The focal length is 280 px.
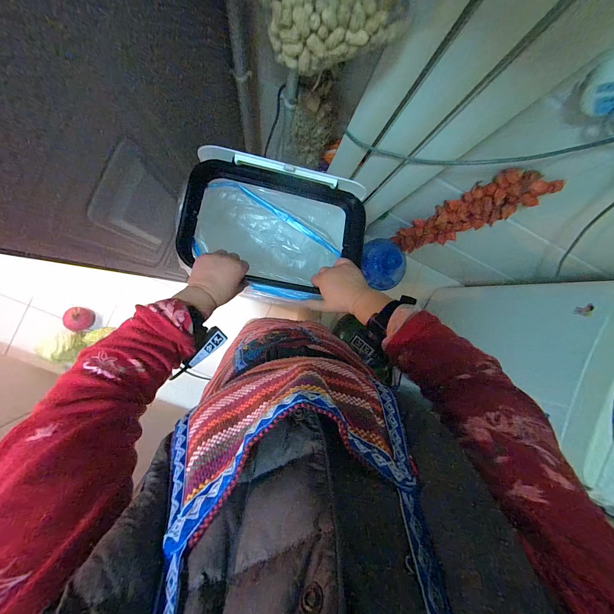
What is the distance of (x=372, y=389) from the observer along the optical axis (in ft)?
0.875

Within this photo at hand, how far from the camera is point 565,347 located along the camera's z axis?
69.9 centimetres

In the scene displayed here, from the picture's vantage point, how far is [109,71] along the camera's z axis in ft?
1.136

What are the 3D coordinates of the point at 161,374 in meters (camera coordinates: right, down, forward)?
(-0.174, 0.081, 0.330)

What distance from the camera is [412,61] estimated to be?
40.9 cm

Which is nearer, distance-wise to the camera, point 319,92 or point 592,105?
point 592,105

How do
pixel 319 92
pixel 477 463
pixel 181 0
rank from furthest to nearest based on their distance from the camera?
pixel 319 92
pixel 181 0
pixel 477 463

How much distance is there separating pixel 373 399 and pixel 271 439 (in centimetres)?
10.2

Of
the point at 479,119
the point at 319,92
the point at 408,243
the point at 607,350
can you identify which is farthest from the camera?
the point at 408,243

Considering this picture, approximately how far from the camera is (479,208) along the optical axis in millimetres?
712

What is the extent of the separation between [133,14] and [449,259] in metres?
1.306

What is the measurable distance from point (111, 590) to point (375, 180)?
828 millimetres

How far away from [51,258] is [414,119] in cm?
62.4

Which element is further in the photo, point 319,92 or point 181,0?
point 319,92

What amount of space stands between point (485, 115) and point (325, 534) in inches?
24.72

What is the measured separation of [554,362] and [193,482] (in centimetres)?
88.9

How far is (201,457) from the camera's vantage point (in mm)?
197

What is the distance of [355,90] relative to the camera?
53.8 cm

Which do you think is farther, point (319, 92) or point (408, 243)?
point (408, 243)

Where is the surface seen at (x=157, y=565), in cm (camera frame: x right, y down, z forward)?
(-8.3, 14.3, 15.3)

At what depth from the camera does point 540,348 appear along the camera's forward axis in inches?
30.07

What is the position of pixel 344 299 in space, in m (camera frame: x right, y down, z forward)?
(0.060, -0.012, 0.443)

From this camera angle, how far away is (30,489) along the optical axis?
0.591ft
